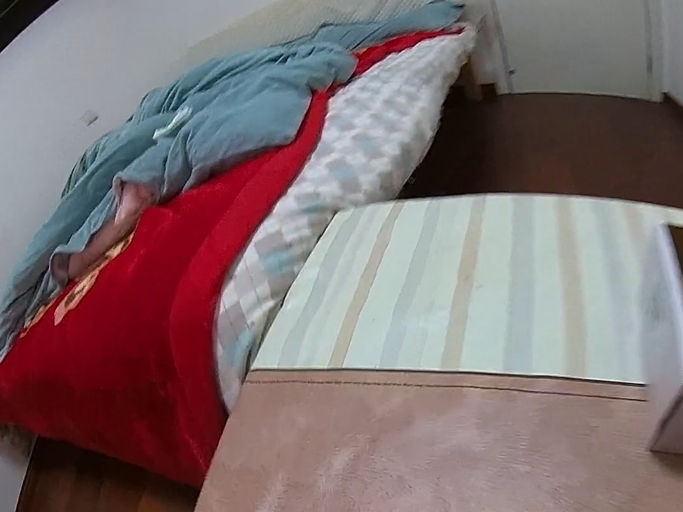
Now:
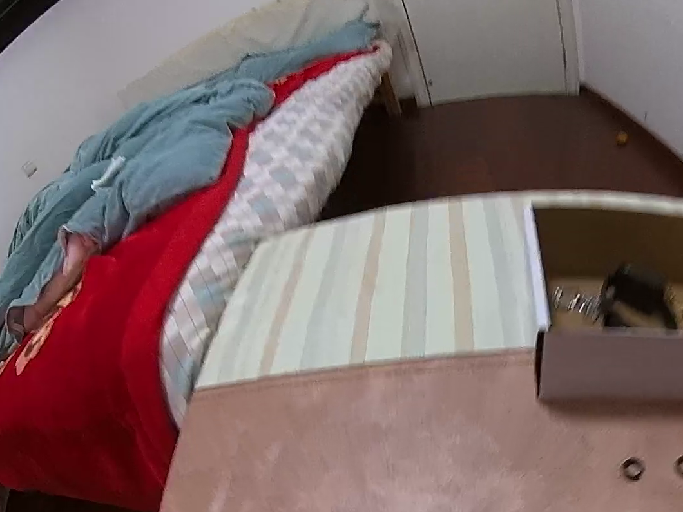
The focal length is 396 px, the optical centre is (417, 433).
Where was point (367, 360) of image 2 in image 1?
[462, 368]
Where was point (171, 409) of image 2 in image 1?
[221, 387]
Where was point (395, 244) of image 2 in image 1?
[496, 235]
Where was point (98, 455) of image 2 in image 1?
[133, 420]
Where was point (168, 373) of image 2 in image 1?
[222, 347]
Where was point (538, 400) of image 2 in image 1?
[653, 449]
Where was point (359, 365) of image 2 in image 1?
[453, 373]
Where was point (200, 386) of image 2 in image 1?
[257, 367]
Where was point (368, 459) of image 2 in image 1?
[456, 488]
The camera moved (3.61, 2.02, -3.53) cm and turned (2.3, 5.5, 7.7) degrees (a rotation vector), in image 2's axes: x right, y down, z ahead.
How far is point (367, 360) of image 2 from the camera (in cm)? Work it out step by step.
Match in image 1: (462, 368)
Lens distortion: small
Without the rotation = (462, 368) rotated by (-2.3, -5.5, -7.7) degrees = (416, 382)
Disparity in x = 416 - 367 = 49 px
Pixels from centre = 416 - 417 = -1 px
Depth = (focal length × move right - pixels from centre × move ahead) / disparity = (396 × 3.61 - (-1) × (-3.53)) / 49 = (1429.56 - 3.53) / 49 = 1426.03 / 49 = 29.1 cm
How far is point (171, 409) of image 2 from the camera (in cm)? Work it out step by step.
Match in image 1: (221, 387)
Lens distortion: too large to triangulate
Depth by eye ≈ 32.7 cm
